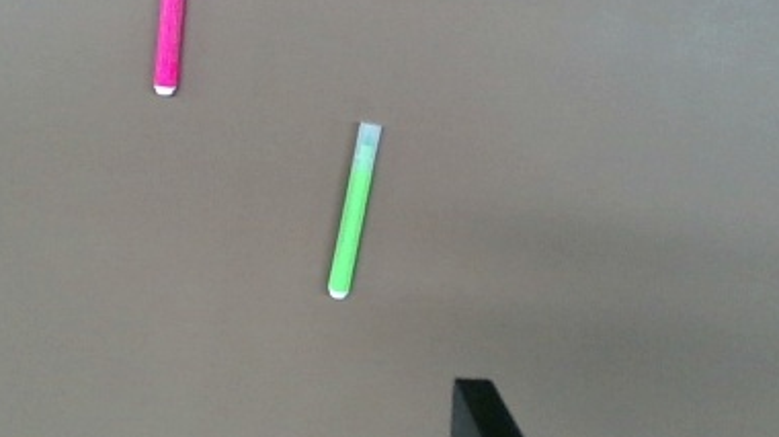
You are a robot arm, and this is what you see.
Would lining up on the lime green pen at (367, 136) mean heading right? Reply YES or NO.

YES

